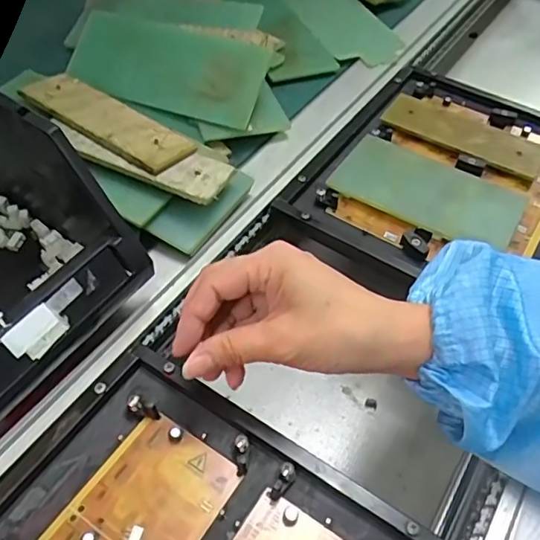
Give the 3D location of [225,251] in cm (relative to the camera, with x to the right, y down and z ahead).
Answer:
(-3.5, -1.4, 43.8)

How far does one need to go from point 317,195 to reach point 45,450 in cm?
27.4

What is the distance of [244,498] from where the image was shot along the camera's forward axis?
318 millimetres

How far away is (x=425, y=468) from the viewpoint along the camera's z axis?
0.44m

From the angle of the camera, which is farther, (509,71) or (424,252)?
(509,71)

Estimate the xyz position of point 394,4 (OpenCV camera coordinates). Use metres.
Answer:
(0.149, -0.318, 0.665)

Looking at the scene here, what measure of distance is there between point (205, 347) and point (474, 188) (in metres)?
0.28

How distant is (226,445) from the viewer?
0.34 meters

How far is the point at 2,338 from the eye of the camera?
305 millimetres

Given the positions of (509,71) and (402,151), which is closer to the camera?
(402,151)

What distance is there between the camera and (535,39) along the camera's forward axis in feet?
2.78

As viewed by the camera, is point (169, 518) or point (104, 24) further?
point (104, 24)

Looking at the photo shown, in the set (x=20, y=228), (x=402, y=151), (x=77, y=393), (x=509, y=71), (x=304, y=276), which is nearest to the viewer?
(x=304, y=276)

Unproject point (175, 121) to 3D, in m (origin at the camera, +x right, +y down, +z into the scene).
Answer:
(-0.084, -0.132, 0.495)

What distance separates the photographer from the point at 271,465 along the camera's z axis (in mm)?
329

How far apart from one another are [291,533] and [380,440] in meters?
0.17

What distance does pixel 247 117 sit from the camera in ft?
1.59

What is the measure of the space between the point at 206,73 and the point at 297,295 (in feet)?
0.89

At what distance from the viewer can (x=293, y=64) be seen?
0.57 metres

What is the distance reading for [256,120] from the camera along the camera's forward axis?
494mm

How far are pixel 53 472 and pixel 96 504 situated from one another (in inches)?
1.36

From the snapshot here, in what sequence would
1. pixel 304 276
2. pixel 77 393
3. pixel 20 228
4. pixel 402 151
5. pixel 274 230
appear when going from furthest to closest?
1. pixel 402 151
2. pixel 274 230
3. pixel 20 228
4. pixel 77 393
5. pixel 304 276

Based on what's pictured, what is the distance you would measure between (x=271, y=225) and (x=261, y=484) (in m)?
0.21
